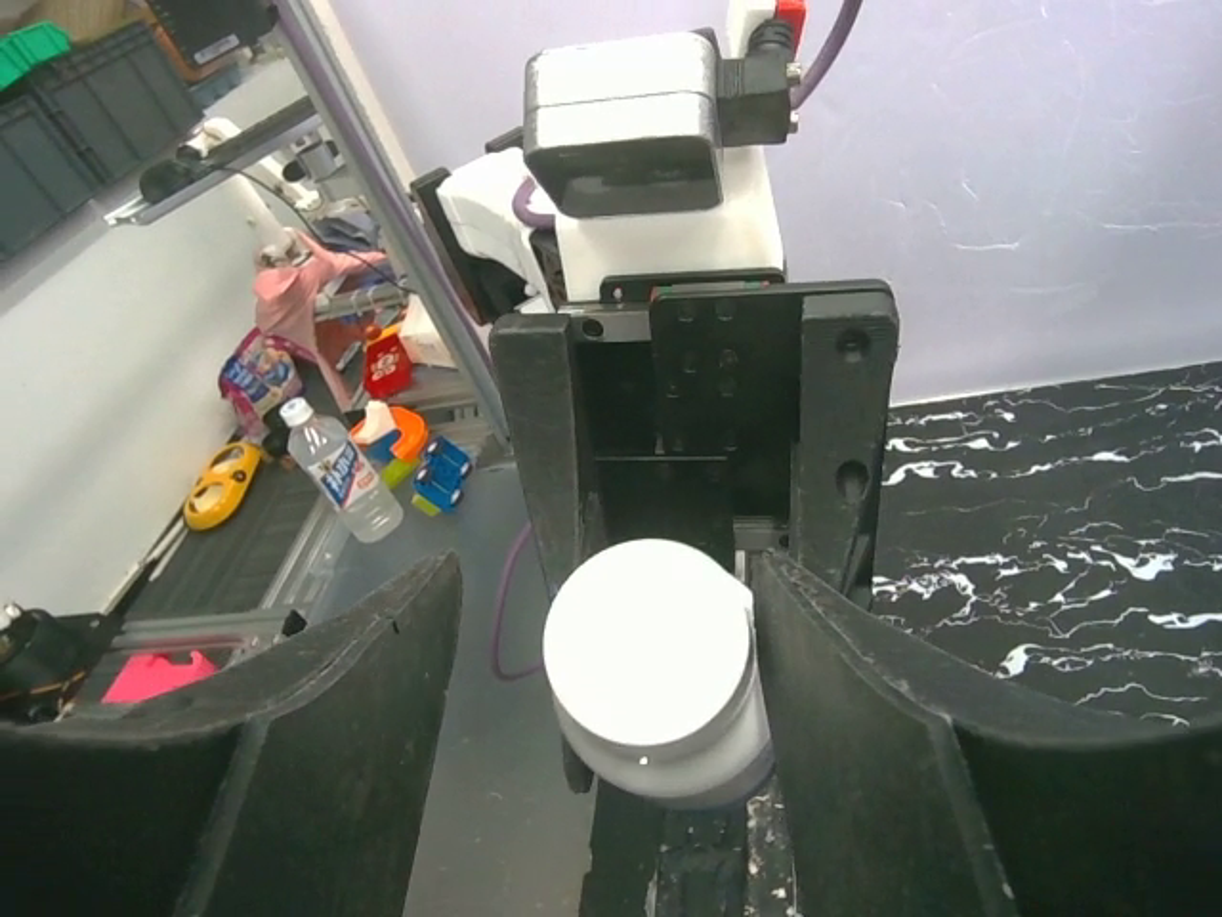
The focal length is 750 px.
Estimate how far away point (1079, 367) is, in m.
0.809
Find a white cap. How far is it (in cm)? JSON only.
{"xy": [294, 411], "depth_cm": 82.7}
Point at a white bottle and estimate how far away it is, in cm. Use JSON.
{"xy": [325, 449], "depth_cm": 84.0}
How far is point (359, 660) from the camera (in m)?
0.089
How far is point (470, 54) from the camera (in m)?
0.673
